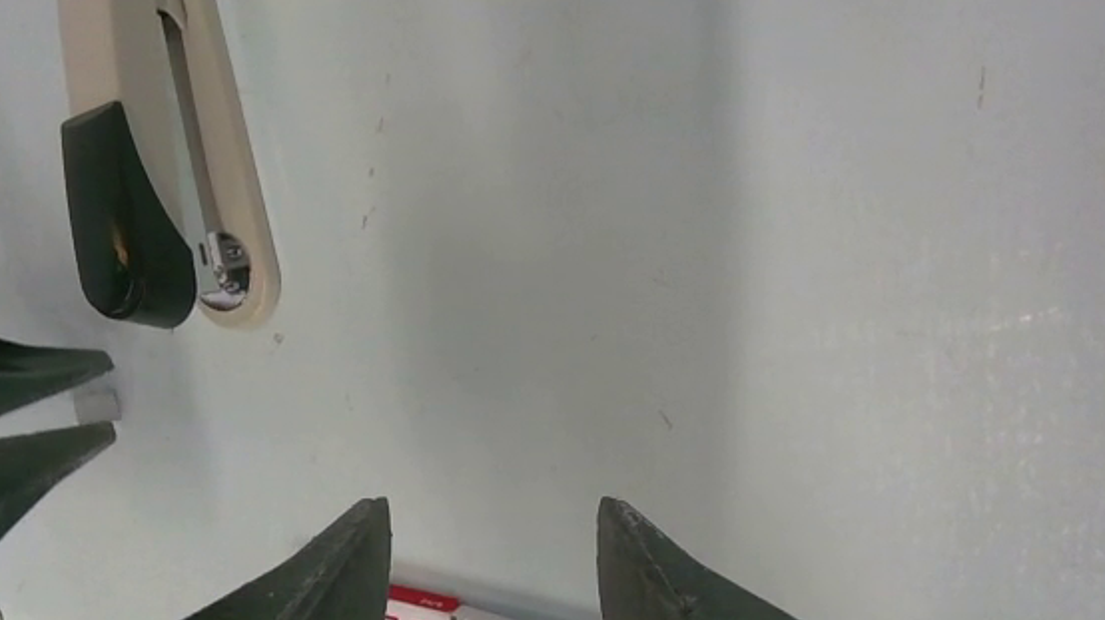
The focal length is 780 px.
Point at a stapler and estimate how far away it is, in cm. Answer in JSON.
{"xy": [130, 202], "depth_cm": 23.5}
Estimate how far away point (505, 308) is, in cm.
25.2
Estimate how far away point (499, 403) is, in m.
0.26
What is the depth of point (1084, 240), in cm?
18.8
